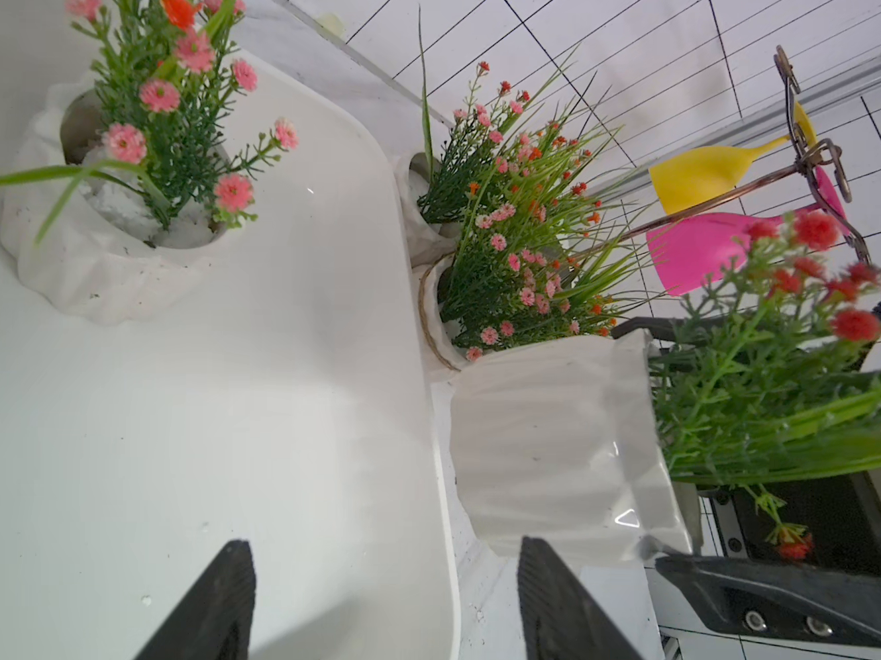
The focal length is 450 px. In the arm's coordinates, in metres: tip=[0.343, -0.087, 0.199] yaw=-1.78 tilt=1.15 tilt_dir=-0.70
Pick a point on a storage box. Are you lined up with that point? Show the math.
Storage box: at (132, 457)
Where the gripper would land if lowered vertically: (96, 549)
Gap right in the picture ≈ 0.005 m
Gap up in the picture ≈ 0.038 m
Picture right, in the arm's axes = (cos(yaw), sin(yaw)) = (cos(-1.78), sin(-1.78)) = (-0.208, -0.978)
Picture up, in the arm's axes = (-sin(yaw), cos(yaw)) = (0.978, -0.208)
Move = gap right * picture right + gap up * picture up = 0.005 * (-0.208, -0.978) + 0.038 * (0.978, -0.208) = (0.036, -0.013) m
Target = tip + move = (0.343, -0.087) + (0.036, -0.013) = (0.379, -0.100) m
Length of the move = sqrt(0.036^2 + (-0.013)^2) = 0.038 m
Lined up (within 0.02 m)? 0.038 >= 0.02, so no
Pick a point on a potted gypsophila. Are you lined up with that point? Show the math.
Potted gypsophila: at (545, 443)
Where the gripper would land if lowered vertically: (96, 549)
Gap right in the picture ≈ 0.099 m
Gap up in the picture ≈ 0.035 m
Picture right, in the arm's axes = (cos(yaw), sin(yaw)) = (cos(-1.78), sin(-1.78)) = (-0.208, -0.978)
Picture up, in the arm's axes = (-sin(yaw), cos(yaw)) = (0.978, -0.208)
Move = gap right * picture right + gap up * picture up = 0.099 * (-0.208, -0.978) + 0.035 * (0.978, -0.208) = (0.014, -0.104) m
Target = tip + move = (0.343, -0.087) + (0.014, -0.104) = (0.357, -0.191) m
Length of the move = sqrt(0.014^2 + (-0.104)^2) = 0.105 m
Lined up (within 0.02 m)? 0.105 >= 0.02, so no
